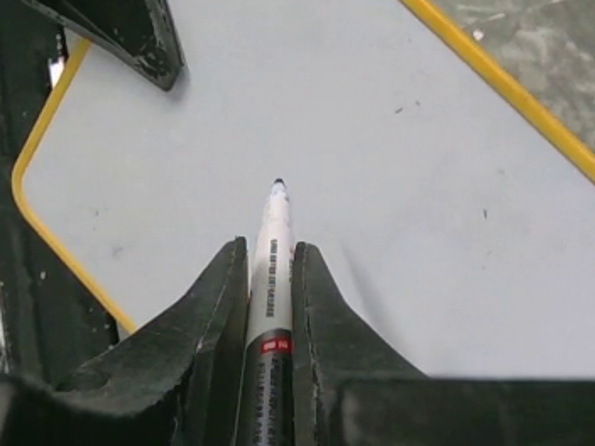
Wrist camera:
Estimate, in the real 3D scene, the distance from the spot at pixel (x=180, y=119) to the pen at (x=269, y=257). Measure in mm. Around 126 millimeters.
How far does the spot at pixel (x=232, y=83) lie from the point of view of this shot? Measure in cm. Around 24.8 centimeters.
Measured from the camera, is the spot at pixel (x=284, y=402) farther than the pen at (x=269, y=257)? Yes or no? No.
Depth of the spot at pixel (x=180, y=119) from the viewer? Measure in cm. Around 26.4 centimeters.
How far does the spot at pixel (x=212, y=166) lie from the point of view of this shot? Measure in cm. Around 26.5 centimeters.
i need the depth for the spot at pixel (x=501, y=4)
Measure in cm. Around 40.8 centimeters.
